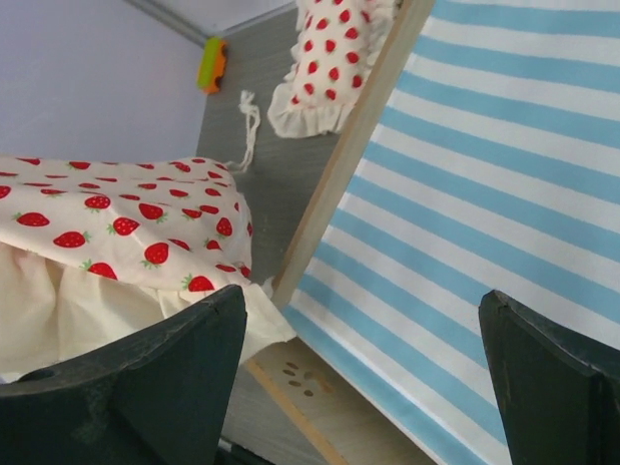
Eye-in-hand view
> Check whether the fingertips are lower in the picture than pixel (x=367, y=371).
no
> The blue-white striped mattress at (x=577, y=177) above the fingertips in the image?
yes
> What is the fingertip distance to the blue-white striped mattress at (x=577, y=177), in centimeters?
26
